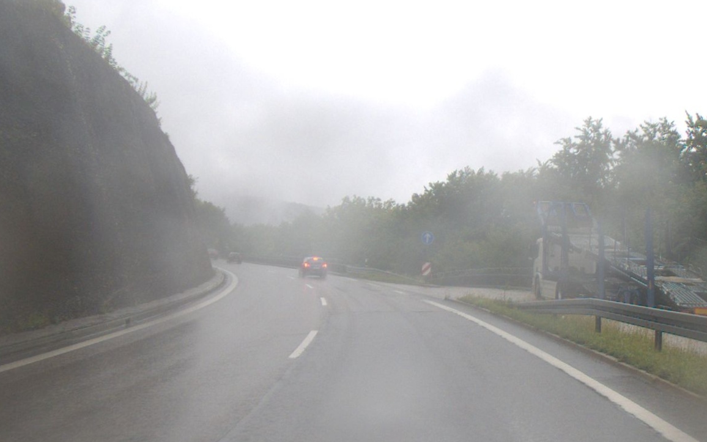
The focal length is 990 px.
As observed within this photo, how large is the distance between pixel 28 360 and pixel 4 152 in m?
6.57

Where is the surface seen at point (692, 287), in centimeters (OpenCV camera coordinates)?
(907, 169, 2566)

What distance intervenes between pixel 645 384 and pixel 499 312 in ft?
50.4

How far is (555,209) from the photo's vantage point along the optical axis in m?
43.5

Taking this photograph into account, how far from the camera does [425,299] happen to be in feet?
194

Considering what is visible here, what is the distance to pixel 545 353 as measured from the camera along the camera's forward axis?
16.1 metres

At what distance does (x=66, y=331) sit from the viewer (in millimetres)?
20234

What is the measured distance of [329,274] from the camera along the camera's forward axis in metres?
71.7

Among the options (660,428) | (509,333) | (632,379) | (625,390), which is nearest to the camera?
(660,428)

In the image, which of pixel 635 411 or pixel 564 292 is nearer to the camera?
pixel 635 411

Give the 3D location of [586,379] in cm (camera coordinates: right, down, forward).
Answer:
(299, 194, 1243)

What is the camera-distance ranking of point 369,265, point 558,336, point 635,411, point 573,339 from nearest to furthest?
point 635,411 < point 573,339 < point 558,336 < point 369,265

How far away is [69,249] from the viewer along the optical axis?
24.3 metres

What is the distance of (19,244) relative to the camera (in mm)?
20695

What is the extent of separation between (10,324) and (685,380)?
12683mm

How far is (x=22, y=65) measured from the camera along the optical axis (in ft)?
81.2

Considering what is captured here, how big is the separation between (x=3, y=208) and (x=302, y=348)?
696cm

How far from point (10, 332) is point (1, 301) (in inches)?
24.4

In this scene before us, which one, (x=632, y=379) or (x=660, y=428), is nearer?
(x=660, y=428)

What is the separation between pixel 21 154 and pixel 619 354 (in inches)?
561

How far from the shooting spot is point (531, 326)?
72.8 feet

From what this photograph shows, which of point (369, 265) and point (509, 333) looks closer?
point (509, 333)

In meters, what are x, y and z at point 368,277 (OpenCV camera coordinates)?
(1.12, 3.93, 71.45)
